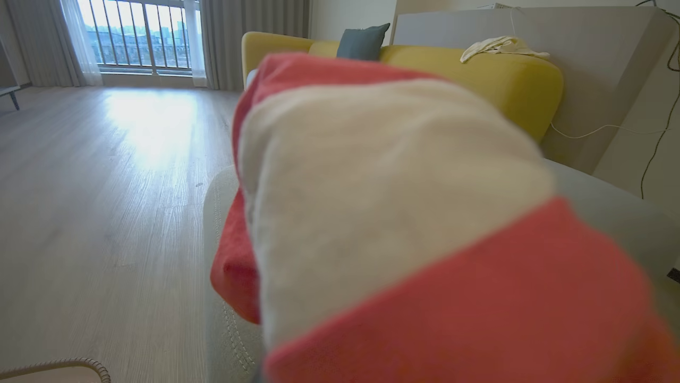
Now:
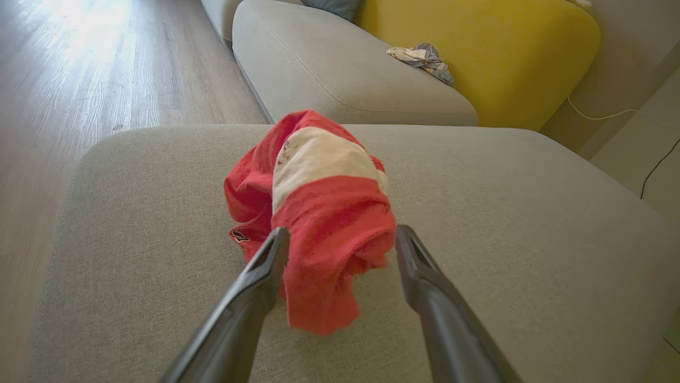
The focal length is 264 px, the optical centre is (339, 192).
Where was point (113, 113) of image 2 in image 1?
[195, 175]
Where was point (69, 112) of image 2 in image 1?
[164, 177]
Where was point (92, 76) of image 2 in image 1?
[176, 154]
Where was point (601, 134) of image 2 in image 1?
[589, 149]
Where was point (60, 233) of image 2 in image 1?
[222, 200]
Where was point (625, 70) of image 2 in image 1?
[590, 96]
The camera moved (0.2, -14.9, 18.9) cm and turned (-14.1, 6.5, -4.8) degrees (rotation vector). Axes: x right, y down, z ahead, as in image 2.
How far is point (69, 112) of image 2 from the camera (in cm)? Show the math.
Match in image 1: (164, 177)
Lens distortion: too large to triangulate
Depth: about 85.8 cm
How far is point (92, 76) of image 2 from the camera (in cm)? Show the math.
Match in image 1: (176, 154)
Lens distortion: too large to triangulate
Depth: about 104.6 cm
